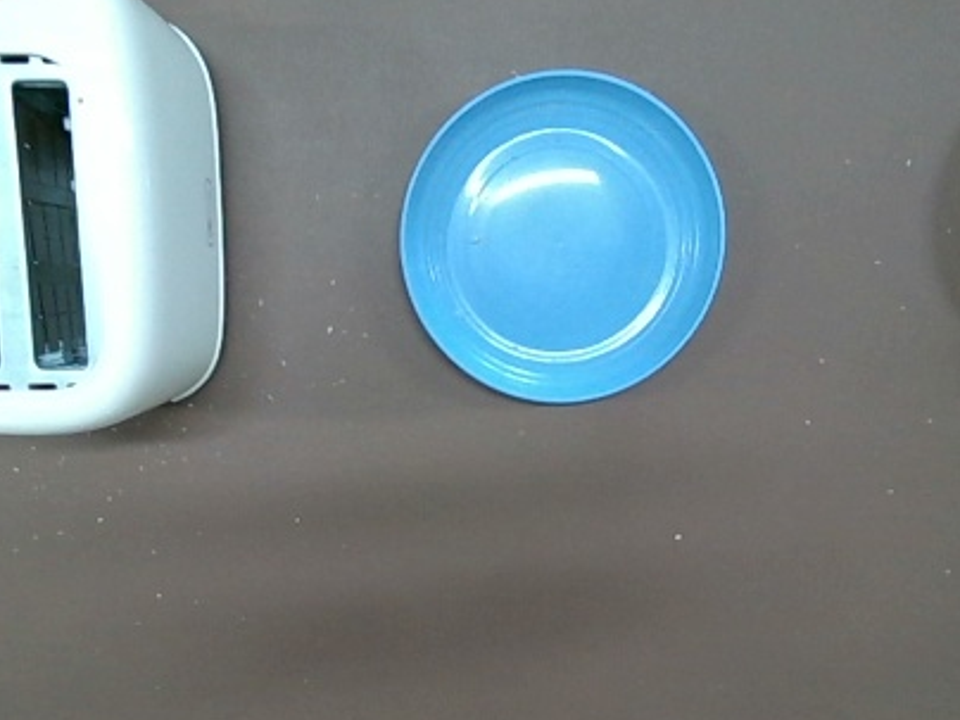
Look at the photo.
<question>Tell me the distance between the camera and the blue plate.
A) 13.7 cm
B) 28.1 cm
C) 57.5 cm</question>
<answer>C)</answer>
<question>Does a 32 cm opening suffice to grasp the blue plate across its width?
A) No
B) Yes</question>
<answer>B)</answer>
